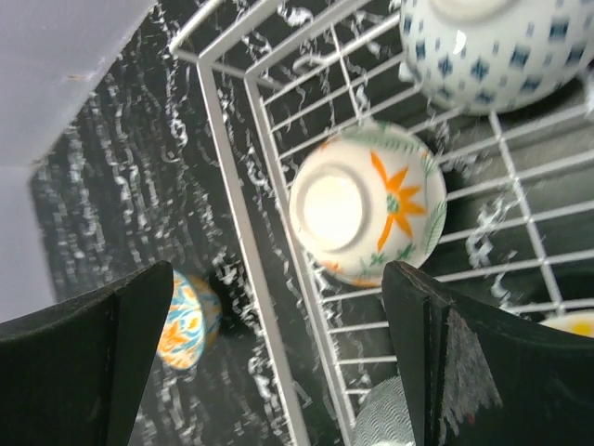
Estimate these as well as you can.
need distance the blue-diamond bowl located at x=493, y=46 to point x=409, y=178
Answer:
Looks like 3.2 in.
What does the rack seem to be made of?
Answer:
Coated metal wire
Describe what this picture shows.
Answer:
Two black gripper fingers are over a light wire rack holding upside-down patterned bowls, with another small colorful item beside the rack on a dark, speckled surface.
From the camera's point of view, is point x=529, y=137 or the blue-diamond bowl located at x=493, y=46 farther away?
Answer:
Point x=529, y=137 is deeper.
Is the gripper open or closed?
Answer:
Open
